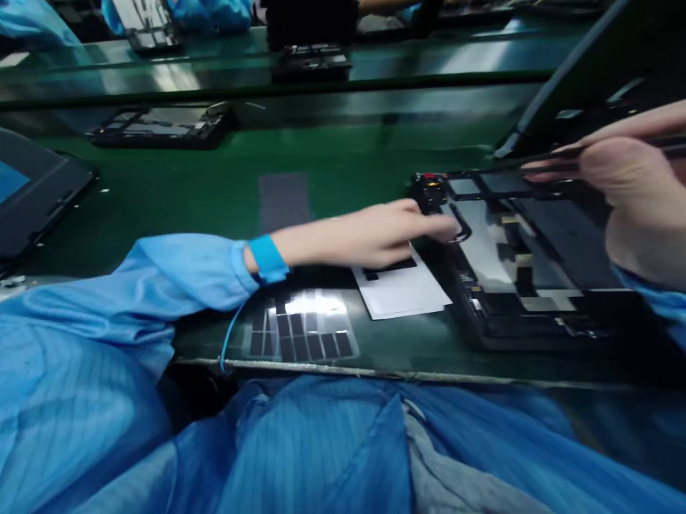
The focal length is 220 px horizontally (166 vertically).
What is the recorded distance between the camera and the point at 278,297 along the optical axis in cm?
21.7

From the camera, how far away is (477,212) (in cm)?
28.3

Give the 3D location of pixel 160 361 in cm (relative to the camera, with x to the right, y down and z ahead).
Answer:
(-14.9, 11.6, 15.3)

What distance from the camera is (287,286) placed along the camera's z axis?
0.224 metres

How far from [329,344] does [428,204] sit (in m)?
0.221

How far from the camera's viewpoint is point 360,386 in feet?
0.645

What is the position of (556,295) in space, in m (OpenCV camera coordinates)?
(0.170, 0.043, 0.229)

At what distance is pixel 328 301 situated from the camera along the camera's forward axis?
223 millimetres

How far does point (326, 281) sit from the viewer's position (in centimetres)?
23.2

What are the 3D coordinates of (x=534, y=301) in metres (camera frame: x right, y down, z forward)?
(0.151, 0.049, 0.222)

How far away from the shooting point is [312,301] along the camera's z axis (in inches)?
8.69

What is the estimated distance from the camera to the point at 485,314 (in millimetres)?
209

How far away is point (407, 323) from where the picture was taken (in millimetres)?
222
